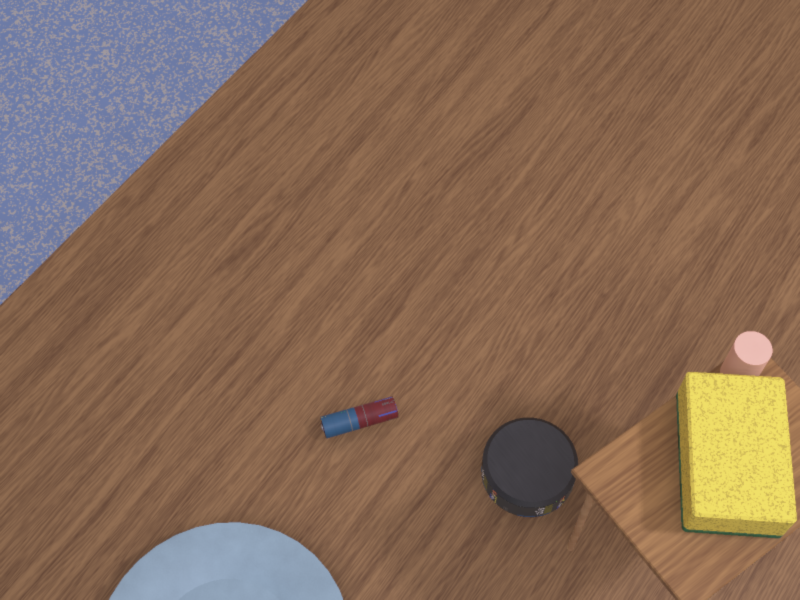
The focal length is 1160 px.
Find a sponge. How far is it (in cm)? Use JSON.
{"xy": [734, 455], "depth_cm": 80.7}
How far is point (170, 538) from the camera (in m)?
1.012
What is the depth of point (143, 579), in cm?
99.9
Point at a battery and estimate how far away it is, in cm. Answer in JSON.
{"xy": [359, 417], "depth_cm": 106.1}
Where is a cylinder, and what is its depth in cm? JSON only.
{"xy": [747, 355], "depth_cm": 83.6}
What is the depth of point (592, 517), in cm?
103.4
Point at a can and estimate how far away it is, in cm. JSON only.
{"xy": [529, 467], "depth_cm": 102.1}
